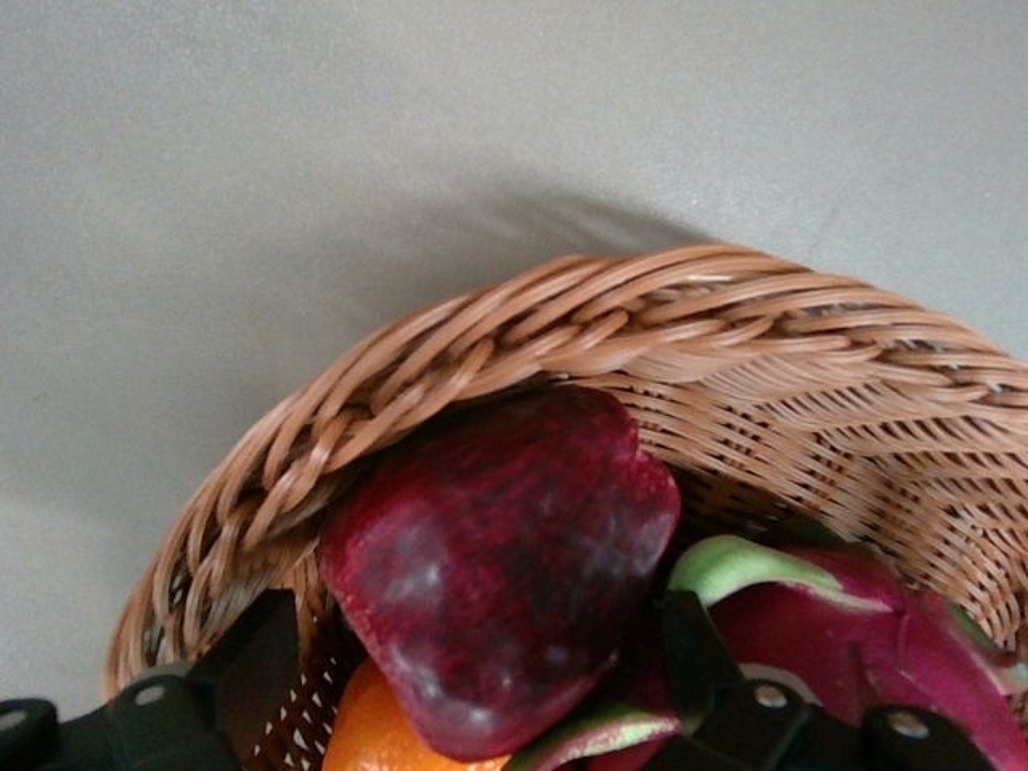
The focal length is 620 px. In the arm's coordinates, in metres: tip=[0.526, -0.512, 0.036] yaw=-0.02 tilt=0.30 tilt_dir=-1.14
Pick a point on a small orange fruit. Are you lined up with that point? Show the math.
Small orange fruit: at (381, 736)
Going straight down, the gripper lands at: (480, 627)
Gap right in the image ≈ -0.026 m
Gap up in the image ≈ -0.016 m
Image right, in the arm's axes = (cos(yaw), sin(yaw)) = (cos(-0.02), sin(-0.02)) = (1.000, -0.020)
Image up, in the arm's axes = (-sin(yaw), cos(yaw)) = (0.020, 1.000)
Move = gap right · image right + gap up · image up = -0.026 · (1.000, -0.020) + (-0.016) · (0.020, 1.000) = (-0.026, -0.015) m
New position = tip + move = (0.526, -0.512) + (-0.026, -0.015) = (0.500, -0.527) m
Distance to move = √((-0.026)² + (-0.015)²) = 0.030 m
Lined up (within 0.02 m)? 0.030 ≥ 0.02, so no
